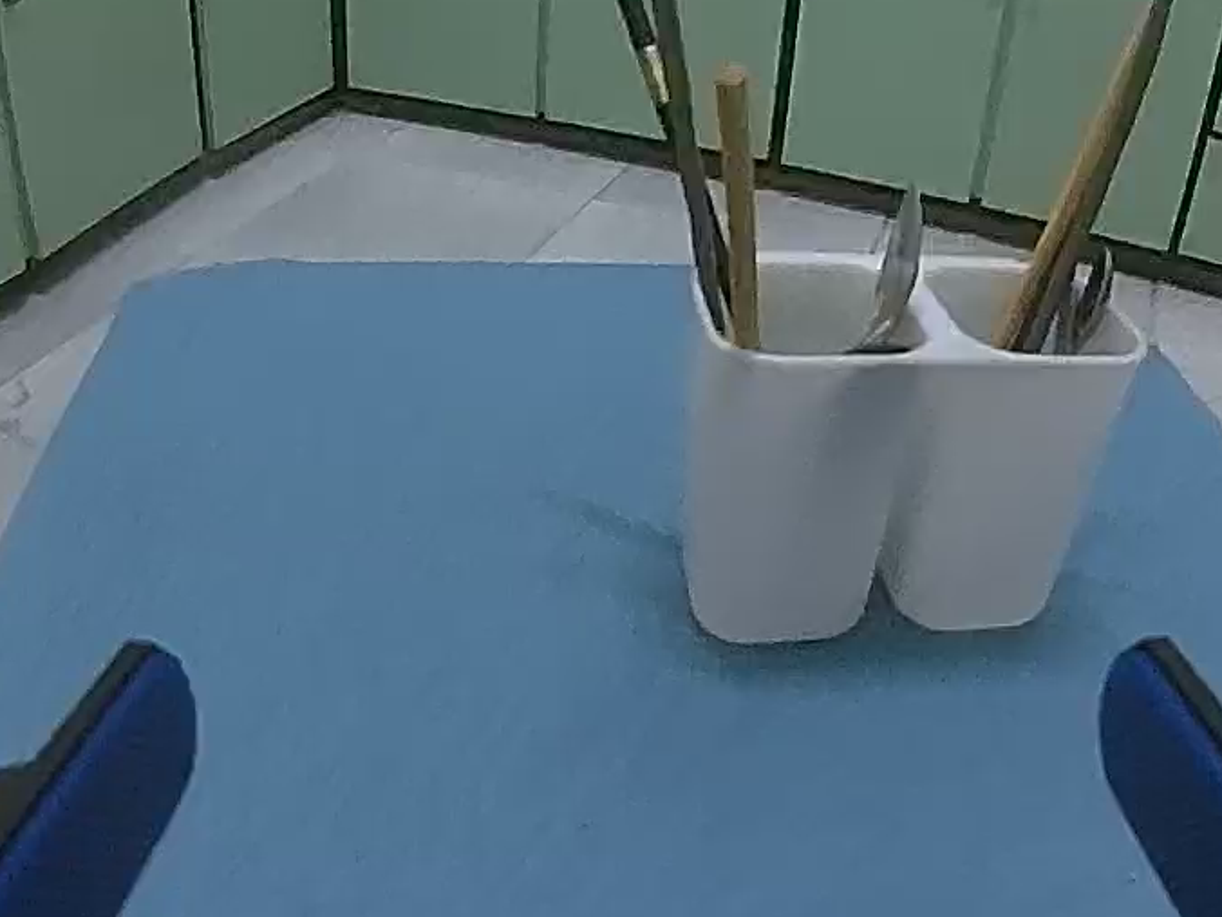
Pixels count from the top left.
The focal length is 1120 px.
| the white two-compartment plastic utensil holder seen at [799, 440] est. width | 7.3 centimetres. |
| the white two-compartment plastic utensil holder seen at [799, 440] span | 14.0 centimetres. |
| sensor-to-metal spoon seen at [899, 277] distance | 36.5 centimetres. |
